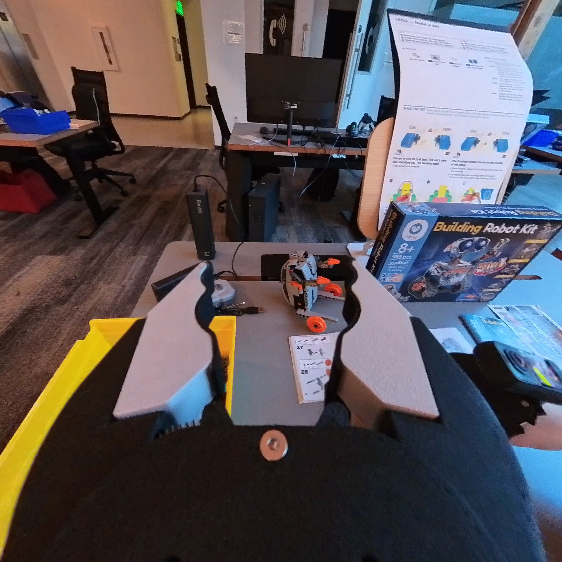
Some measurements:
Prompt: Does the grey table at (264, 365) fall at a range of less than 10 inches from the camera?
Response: no

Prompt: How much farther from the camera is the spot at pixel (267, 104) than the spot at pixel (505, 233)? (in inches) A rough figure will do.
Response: Just about 39 inches.

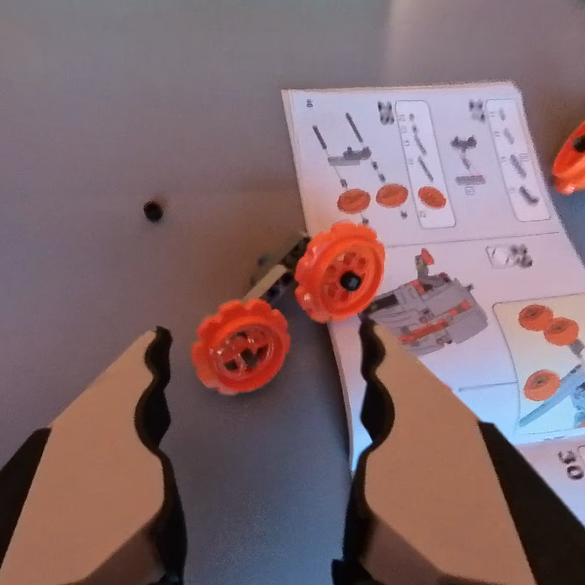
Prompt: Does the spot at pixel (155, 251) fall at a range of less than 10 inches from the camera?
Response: yes

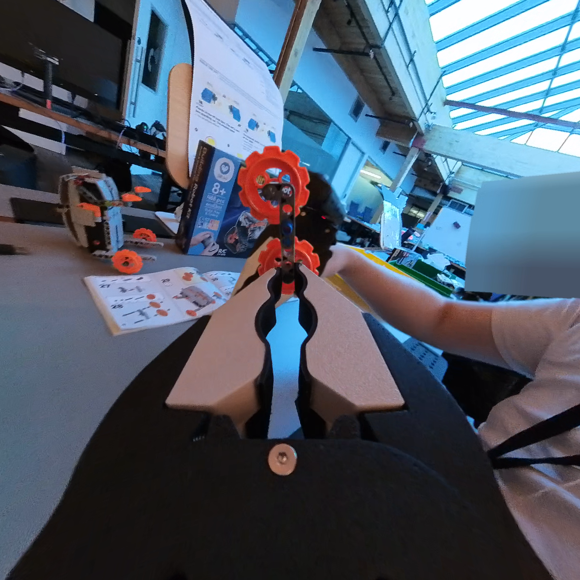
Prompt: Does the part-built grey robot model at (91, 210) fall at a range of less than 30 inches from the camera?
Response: yes

